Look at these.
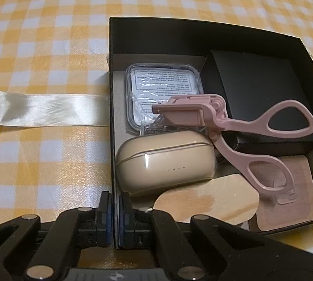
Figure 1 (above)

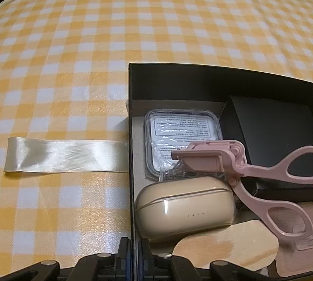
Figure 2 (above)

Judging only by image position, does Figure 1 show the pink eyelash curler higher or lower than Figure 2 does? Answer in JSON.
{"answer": "higher"}
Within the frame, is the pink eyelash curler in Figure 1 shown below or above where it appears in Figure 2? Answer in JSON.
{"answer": "above"}
